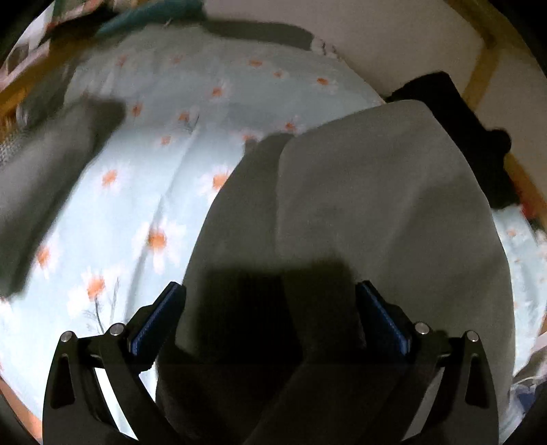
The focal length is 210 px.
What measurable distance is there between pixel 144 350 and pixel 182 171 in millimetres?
201

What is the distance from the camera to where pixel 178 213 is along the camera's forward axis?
0.182 metres

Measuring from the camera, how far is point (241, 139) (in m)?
0.281

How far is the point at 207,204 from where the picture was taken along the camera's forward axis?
0.196 m

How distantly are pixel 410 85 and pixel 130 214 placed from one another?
85.5cm

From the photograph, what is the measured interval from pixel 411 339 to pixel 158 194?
227 mm

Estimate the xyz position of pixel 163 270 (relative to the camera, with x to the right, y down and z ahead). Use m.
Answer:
(-0.085, 0.033, 0.146)

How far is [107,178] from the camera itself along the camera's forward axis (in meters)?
0.192

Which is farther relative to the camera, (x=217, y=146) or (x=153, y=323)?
(x=217, y=146)

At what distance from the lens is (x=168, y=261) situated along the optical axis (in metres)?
0.152

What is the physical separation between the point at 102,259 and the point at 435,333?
0.734 ft

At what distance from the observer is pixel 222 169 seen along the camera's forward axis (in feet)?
0.765

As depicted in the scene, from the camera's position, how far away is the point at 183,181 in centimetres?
20.9

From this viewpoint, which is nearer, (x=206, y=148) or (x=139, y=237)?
(x=139, y=237)

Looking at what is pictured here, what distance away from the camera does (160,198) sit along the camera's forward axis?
7.45 inches

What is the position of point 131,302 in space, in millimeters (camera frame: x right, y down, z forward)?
(-105, 55, 125)
